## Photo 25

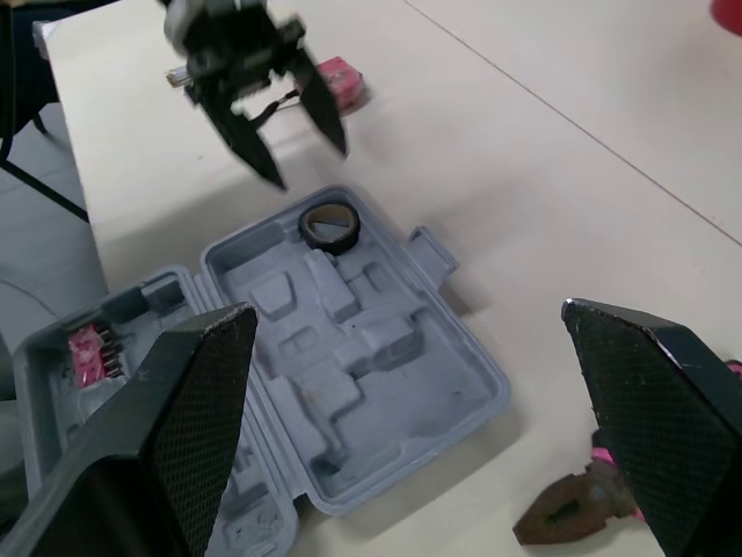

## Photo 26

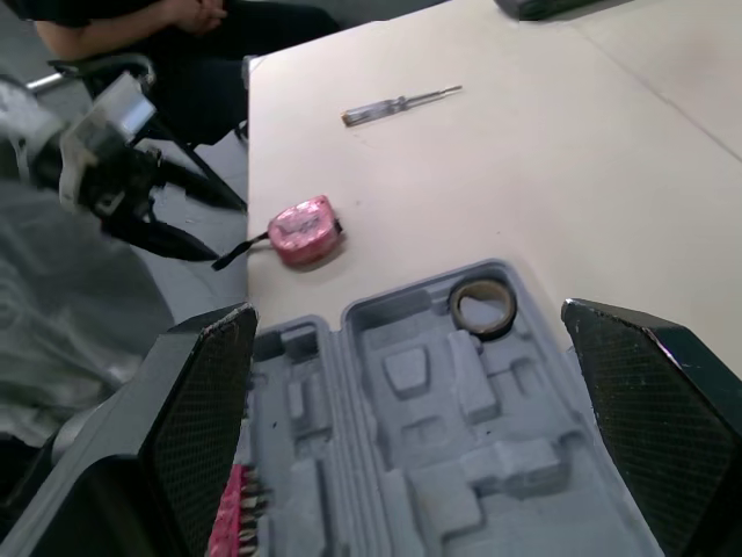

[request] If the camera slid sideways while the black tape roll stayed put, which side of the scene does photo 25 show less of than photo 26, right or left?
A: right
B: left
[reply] B: left
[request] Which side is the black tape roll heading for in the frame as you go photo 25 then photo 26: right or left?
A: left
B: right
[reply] B: right
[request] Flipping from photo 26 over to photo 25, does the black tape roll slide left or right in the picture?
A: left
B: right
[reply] A: left
